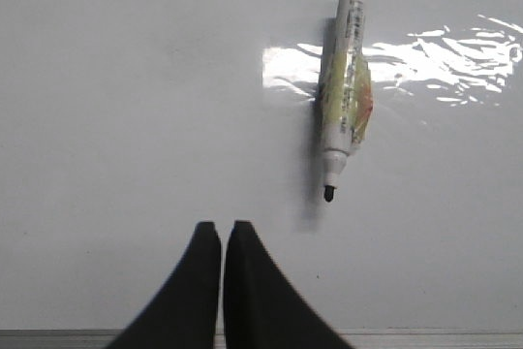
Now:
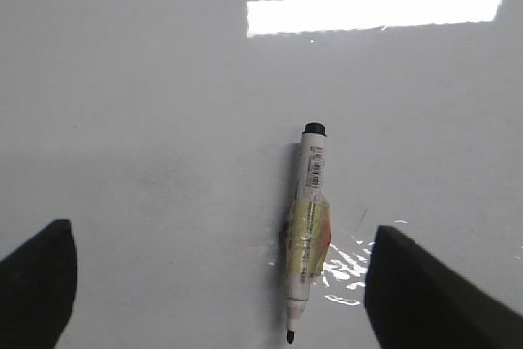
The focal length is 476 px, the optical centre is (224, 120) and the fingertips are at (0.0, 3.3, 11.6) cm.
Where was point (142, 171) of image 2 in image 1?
[165, 39]
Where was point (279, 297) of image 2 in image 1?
[314, 165]
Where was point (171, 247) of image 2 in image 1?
[194, 113]
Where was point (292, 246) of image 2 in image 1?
[330, 98]
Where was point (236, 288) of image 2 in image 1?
[265, 157]
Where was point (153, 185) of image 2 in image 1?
[176, 53]
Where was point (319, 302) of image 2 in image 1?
[358, 177]
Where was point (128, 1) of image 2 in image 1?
out of view
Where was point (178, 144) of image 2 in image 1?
[204, 15]
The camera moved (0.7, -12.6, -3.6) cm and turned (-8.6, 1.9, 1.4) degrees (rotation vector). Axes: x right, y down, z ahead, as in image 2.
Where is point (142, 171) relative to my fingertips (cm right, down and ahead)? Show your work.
Same point in image 1: (165, 39)
Lens distortion: small
With the camera's turn undone = (165, 39) rotated by (8.6, -1.9, -1.4) degrees = (143, -36)
Disparity in y = -36 - 171 = -207 px
Pixels from centre = -36 - 120 = -156 px
Depth = (focal length · move down - pixels from centre · move ahead) / disparity = (476 · (-12.6) - (-156) · (-3.6)) / (-207) = (-5997.6 - 561.6) / (-207) = -6559.2 / (-207) = 31.7 cm
Right of the camera = (x - centre x) · depth / focal length = (142 - 224) · 31.7 / 476 = -5.5 cm
Down from the camera = (y - centre y) · depth / focal length = (171 - 120) · 31.7 / 476 = 3.4 cm
From the fingertips = (right, down, depth) - fingertips = (-5.5, 3.4, 31.7) - (0.0, 3.3, 11.6) = (-5.5, 0.1, 20.1) cm
Between the fingers? no
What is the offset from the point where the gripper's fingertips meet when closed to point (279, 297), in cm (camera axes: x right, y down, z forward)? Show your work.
Same point in image 1: (314, 165)
Lens distortion: small
With the camera's turn undone = (314, 165) rotated by (8.6, -1.9, -1.4) degrees = (298, 91)
Disparity in y = 91 - 297 = -206 px
Pixels from centre = 91 - 120 = -29 px
Depth = (focal length · move down - pixels from centre · move ahead) / disparity = (476 · (-12.6) - (-29) · (-3.6)) / (-206) = (-5997.6 - 104.4) / (-206) = -6102 / (-206) = 29.6 cm
Right of the camera = (x - centre x) · depth / focal length = (279 - 224) · 29.6 / 476 = 3.4 cm
Down from the camera = (y - centre y) · depth / focal length = (297 - 120) · 29.6 / 476 = 11.0 cm
From the fingertips = (right, down, depth) - fingertips = (3.4, 11.0, 29.6) - (0.0, 3.3, 11.6) = (3.4, 7.7, 18.0) cm
Between the fingers? no
